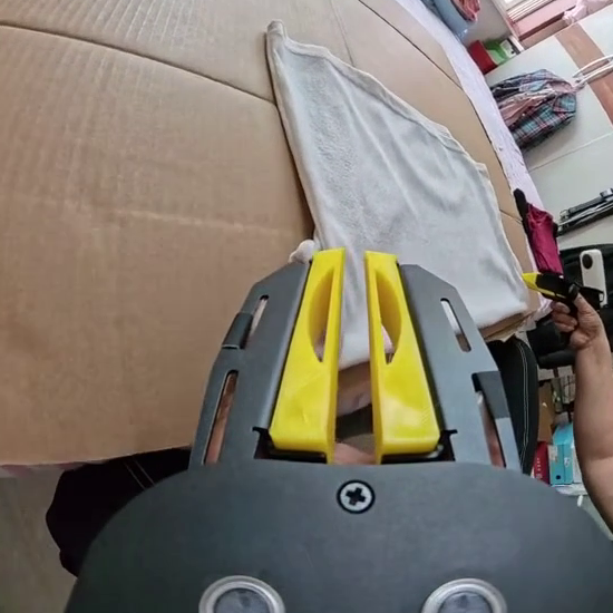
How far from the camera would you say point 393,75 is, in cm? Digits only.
63.3
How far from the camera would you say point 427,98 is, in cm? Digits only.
73.8
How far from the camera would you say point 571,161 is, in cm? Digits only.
207.0
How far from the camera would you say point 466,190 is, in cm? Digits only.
67.8
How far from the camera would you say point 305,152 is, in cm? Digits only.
33.9
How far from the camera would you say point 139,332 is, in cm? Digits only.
22.3
